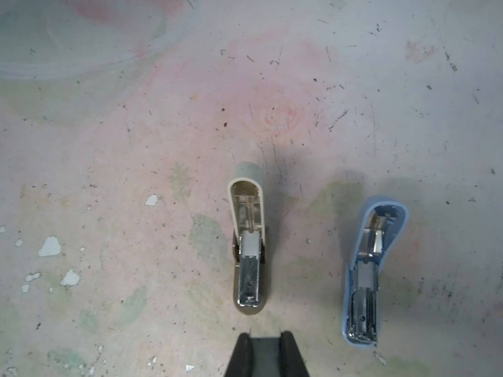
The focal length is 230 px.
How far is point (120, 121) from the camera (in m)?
0.230
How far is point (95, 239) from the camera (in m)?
0.209
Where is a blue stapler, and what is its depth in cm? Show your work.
Position in the image: (384, 215)
Edge pixels: (351, 344), (388, 197)
Apparent size = √((388 − 351)² + (344 − 197)²) = 152 px
Physical size ≈ 10.8 cm
Depth = focal length × physical size ÷ apparent size = 230 × 10.8 ÷ 152 = 16.3 cm
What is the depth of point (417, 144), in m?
0.208
